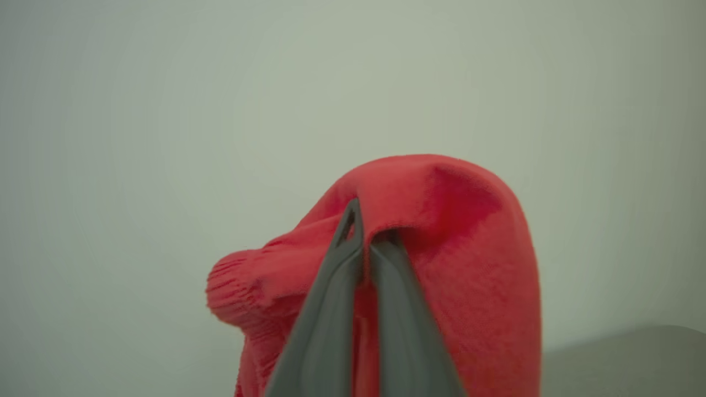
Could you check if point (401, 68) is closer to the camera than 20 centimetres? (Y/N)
N.
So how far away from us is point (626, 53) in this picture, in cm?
Roughly 47.1 centimetres.
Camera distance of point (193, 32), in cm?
Roughly 30.8 centimetres.
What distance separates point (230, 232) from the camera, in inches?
Roughly 15.1 inches.
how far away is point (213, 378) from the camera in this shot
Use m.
Roughly 0.436 metres.
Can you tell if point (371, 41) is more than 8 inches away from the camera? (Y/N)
Y.
